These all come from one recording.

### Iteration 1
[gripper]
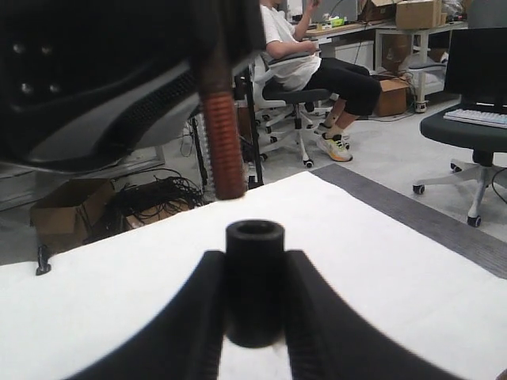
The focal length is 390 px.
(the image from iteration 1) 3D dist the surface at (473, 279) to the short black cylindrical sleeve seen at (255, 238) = 18.6 in.
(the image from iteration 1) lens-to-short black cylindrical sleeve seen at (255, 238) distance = 4.2 in.

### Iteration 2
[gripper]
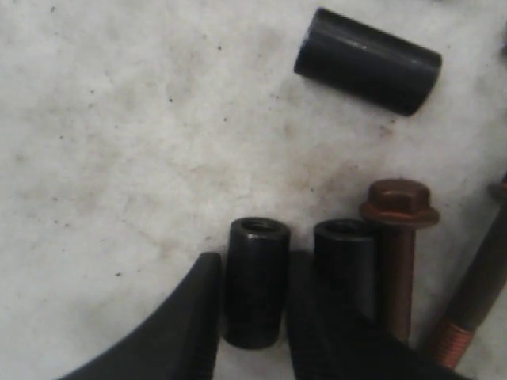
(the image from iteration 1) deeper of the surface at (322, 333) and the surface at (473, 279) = The surface at (473, 279).
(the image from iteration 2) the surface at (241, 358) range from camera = 5.0 in.
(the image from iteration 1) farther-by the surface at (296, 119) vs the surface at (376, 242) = 87.8 in.
